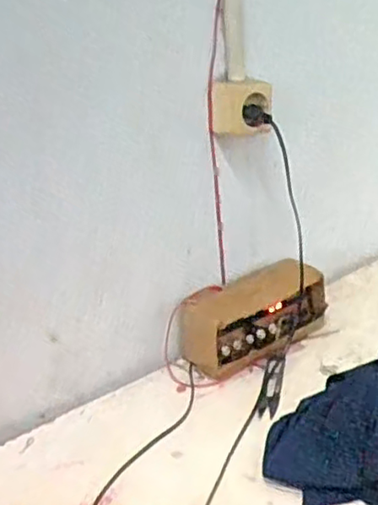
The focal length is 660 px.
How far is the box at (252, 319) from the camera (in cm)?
81.7
